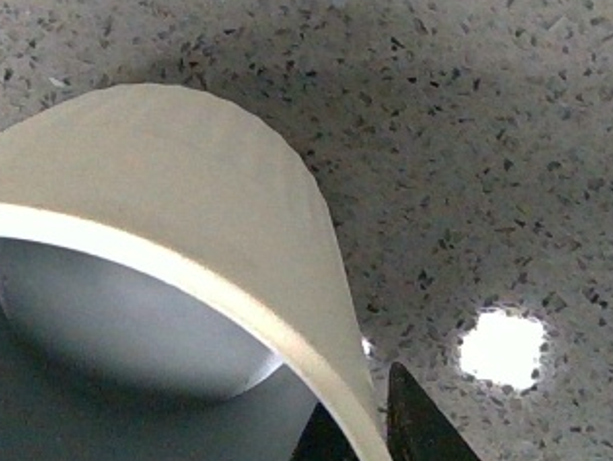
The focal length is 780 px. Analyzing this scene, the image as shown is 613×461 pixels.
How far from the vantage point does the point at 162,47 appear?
6.78 inches

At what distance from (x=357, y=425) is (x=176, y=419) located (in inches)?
4.11

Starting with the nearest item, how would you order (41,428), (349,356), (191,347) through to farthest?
1. (349,356)
2. (41,428)
3. (191,347)

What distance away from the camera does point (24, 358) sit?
0.523 ft

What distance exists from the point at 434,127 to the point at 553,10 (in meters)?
0.035

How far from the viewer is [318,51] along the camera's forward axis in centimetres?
16.9

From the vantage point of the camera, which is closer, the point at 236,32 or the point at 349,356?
the point at 349,356

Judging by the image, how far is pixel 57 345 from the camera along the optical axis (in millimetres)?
165

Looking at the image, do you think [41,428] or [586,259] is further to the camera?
[586,259]

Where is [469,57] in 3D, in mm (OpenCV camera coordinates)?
(35, -37, 167)

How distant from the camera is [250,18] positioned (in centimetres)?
16.9

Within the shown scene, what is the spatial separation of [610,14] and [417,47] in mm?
40

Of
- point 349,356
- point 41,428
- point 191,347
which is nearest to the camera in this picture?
point 349,356

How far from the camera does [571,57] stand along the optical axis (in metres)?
0.165

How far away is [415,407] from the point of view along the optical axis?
88mm

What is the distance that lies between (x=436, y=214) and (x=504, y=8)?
47 mm

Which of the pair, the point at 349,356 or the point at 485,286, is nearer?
the point at 349,356

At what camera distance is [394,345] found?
0.179 meters

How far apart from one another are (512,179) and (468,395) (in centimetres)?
5.0

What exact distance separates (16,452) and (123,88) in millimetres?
77

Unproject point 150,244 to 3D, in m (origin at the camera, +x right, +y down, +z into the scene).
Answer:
(-0.013, 0.001, 0.065)

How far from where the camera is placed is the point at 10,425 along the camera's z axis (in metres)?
0.142

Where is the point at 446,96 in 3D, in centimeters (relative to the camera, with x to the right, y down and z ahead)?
(3.0, -2.9, 16.9)
